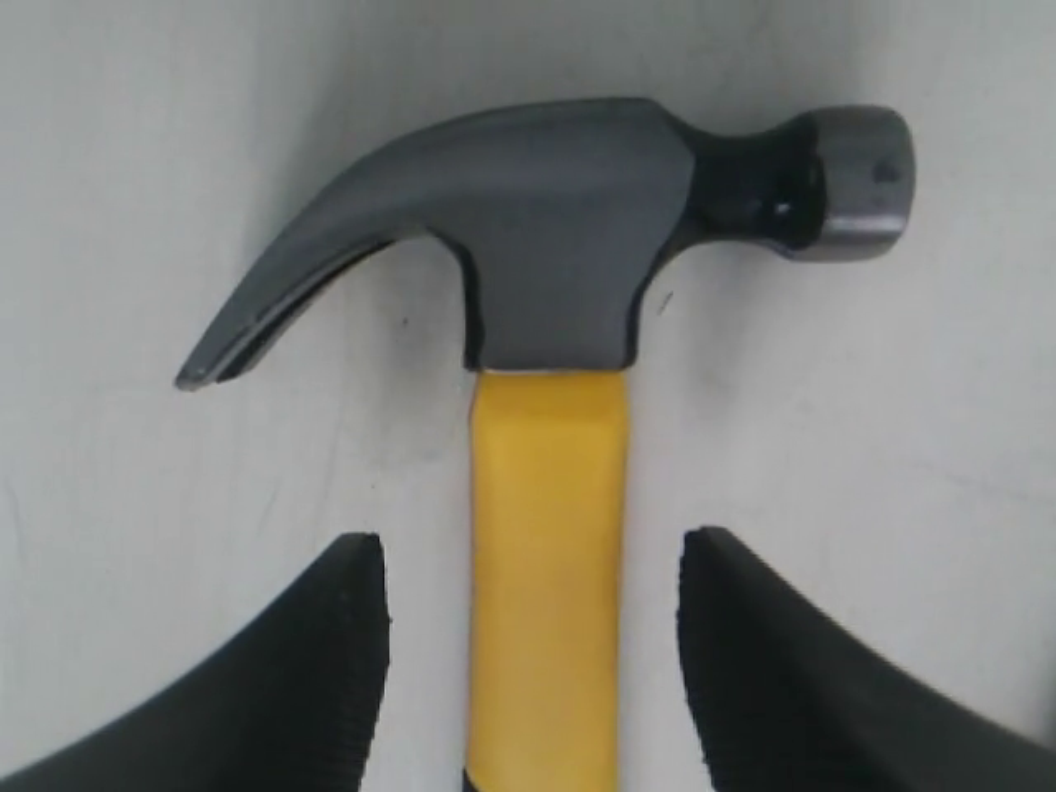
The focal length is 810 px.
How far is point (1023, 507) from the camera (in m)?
0.14
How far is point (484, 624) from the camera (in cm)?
12.7
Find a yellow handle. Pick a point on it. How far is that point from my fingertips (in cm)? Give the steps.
Where the fingertips would meet: pixel (535, 592), depth ~ 12.0 cm
Yellow handle: pixel (548, 497), depth ~ 12.2 cm
Ahead = object depth - fingertip depth = 12.2 - 12.0 = 0.2 cm
Right of the fingertips ~ 0.2 cm
Down from the fingertips ~ -1.4 cm
Distance = sqrt(ahead**2 + right**2 + down**2) = sqrt(0.2**2 + 0.2**2 + (-1.4)**2) = 1.4 cm
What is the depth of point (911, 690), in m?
0.08
